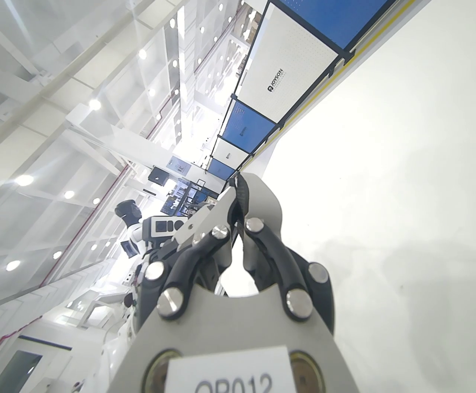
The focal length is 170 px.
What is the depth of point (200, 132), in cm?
576.4
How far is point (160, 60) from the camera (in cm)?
405.9
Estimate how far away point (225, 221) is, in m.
0.10
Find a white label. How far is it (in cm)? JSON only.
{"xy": [263, 370], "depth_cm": 4.4}
